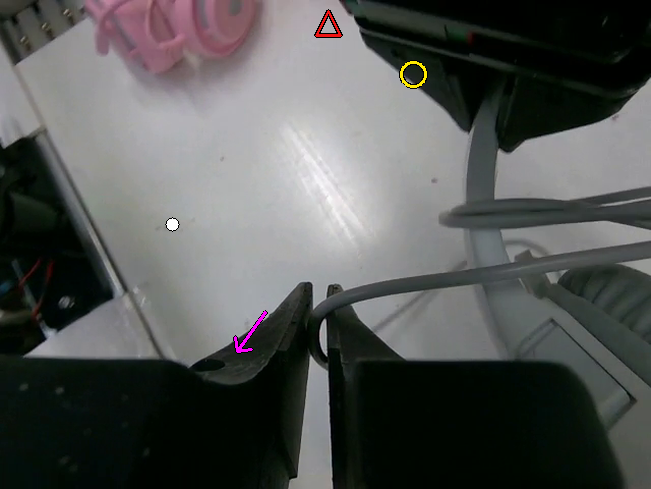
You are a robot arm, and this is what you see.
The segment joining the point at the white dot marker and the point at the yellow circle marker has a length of 341 mm.
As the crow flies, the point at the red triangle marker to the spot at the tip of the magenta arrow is 411 mm.
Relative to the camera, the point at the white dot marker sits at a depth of 395 mm.
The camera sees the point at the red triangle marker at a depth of 411 mm.
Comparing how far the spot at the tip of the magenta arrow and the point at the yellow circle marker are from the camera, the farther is the point at the yellow circle marker.
